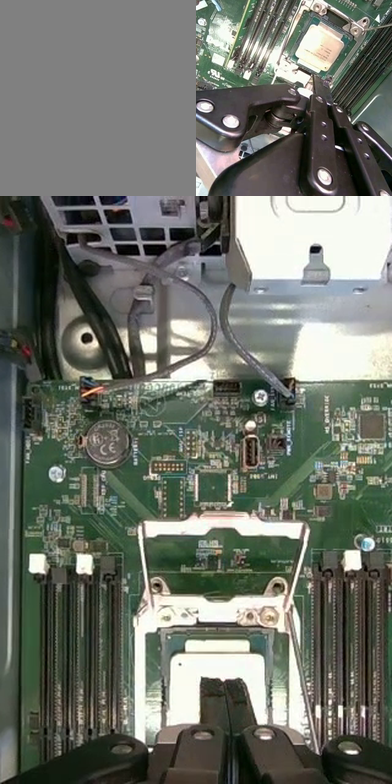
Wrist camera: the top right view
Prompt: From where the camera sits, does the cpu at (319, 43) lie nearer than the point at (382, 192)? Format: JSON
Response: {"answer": false}

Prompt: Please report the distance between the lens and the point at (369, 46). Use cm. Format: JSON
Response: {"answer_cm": 19.7}

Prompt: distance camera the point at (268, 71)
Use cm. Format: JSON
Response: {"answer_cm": 22.0}

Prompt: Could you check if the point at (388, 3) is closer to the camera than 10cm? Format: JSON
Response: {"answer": false}

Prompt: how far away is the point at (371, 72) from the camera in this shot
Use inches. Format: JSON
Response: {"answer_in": 8.3}

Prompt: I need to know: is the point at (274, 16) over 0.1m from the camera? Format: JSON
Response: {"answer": true}

